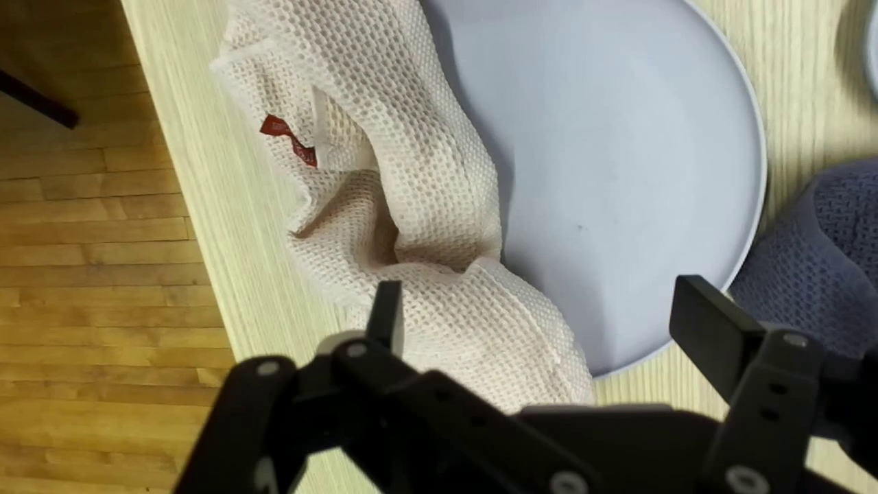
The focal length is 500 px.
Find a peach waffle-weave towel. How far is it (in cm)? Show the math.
Position in the image: (446, 165)
Edges: (293, 256), (493, 162)
Span in pixels = sqrt((493 - 293)^2 + (256 - 162)^2) = 221 px
Actual span: about 12.6 cm
Distance from the camera = focal length * actual span / span in pixels = 500 * 12.6 / 221 = 28.5 cm
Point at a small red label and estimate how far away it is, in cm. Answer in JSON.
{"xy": [276, 127], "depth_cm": 27.9}
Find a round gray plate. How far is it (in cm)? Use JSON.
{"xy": [631, 151], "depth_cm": 29.4}
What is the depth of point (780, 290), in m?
0.268
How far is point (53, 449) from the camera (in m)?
1.524
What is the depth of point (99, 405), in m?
1.437
